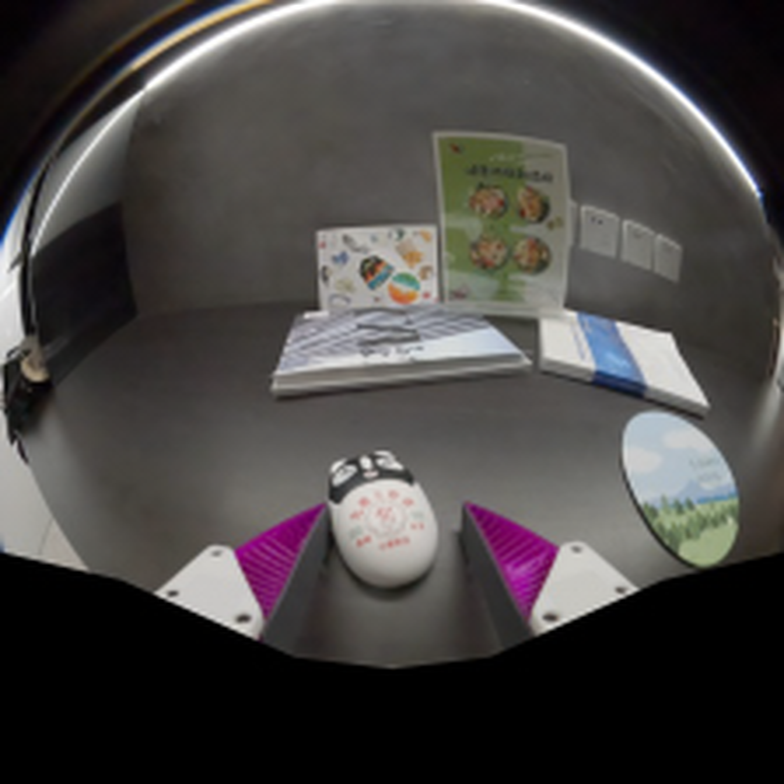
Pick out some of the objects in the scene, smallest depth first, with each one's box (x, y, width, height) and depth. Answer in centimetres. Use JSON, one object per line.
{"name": "white computer mouse", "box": [329, 452, 109, 136], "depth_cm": 14.0}
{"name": "white book", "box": [539, 312, 171, 104], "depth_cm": 33.0}
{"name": "white book", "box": [273, 304, 259, 92], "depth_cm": 39.0}
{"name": "green food menu", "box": [434, 133, 136, 185], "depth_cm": 39.2}
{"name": "white wall socket", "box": [581, 206, 39, 53], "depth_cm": 42.1}
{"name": "white card with colorful drawings", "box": [315, 224, 126, 88], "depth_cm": 50.9}

